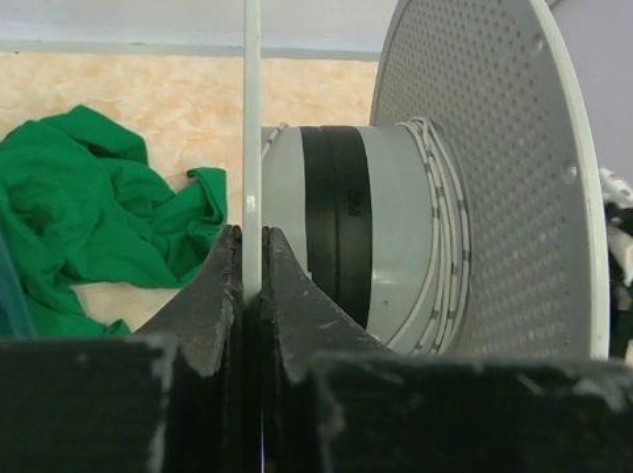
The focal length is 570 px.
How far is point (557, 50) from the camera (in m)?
0.114
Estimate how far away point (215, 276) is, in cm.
10.5
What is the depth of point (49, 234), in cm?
46.9
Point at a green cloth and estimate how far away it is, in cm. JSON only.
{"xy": [99, 225], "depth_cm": 49.8}
